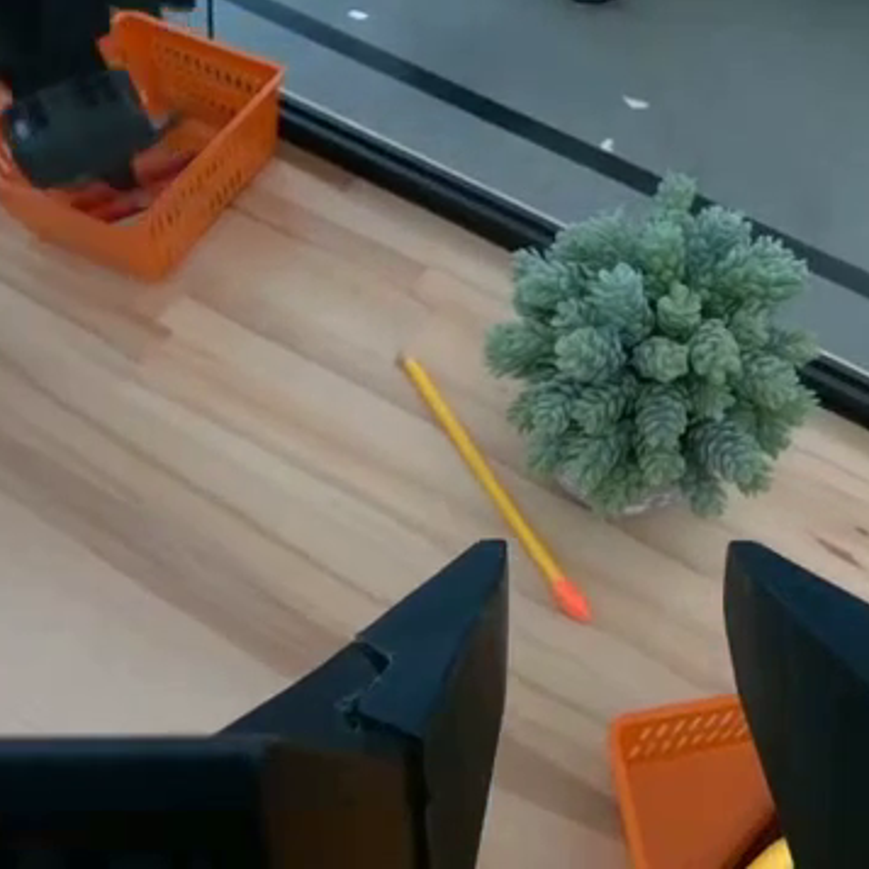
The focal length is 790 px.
If you counted objects on each side of the photo's vertical midline, which side's count, left or right, would leave out the plant at pixel (660, 346)?
(A) left (B) right
=> (A)
Of left or right, which half of the picture lacks the plant at pixel (660, 346)?
(A) right (B) left
=> (B)
